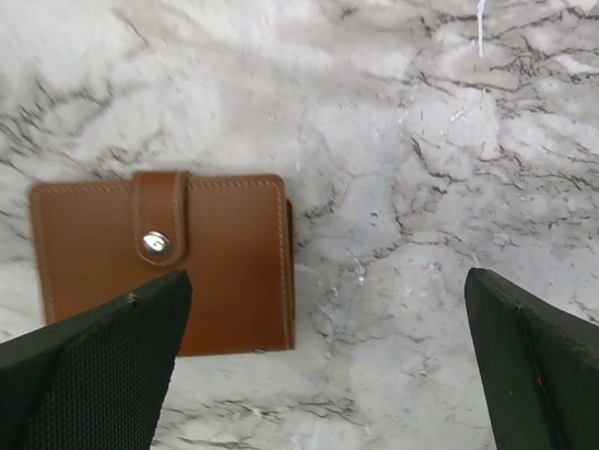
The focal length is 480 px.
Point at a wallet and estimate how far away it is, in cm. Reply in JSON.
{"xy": [211, 249], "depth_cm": 19.5}
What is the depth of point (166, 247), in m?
0.191
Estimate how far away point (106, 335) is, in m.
0.096
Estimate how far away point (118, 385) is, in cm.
10.1
